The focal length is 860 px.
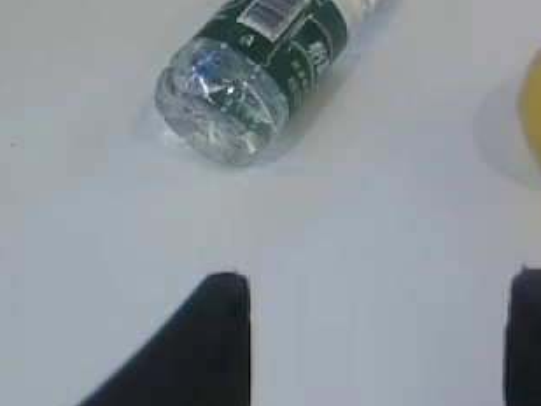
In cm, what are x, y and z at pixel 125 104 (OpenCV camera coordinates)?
(-7.5, -5.2, 45.7)

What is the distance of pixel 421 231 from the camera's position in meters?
0.385

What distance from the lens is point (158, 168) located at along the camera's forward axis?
0.431 metres

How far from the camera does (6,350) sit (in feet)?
1.299

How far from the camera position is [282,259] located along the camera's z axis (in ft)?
1.284

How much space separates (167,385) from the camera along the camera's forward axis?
0.091m

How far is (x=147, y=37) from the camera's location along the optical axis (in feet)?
1.573

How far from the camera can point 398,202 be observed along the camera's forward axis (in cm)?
39.5

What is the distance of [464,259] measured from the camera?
374 mm

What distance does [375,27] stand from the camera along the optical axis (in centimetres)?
45.3

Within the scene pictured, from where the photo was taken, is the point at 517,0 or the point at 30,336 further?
the point at 517,0

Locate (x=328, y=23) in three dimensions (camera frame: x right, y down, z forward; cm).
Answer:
(2.7, -8.5, 40.2)

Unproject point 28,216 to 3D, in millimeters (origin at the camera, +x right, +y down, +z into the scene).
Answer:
(-114, 5, 431)

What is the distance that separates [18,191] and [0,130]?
0.139 feet

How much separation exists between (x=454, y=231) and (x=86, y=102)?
0.678 feet

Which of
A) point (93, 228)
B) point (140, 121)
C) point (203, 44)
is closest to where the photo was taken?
point (203, 44)

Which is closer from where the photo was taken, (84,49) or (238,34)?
(238,34)

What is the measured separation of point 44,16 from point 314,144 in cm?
18.9

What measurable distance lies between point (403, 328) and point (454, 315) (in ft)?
0.072

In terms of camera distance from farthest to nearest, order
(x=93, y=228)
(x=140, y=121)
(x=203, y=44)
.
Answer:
(x=140, y=121) → (x=93, y=228) → (x=203, y=44)

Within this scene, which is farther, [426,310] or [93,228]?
[93,228]

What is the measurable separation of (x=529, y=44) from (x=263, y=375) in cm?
21.2

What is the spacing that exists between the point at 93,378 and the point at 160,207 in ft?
0.271
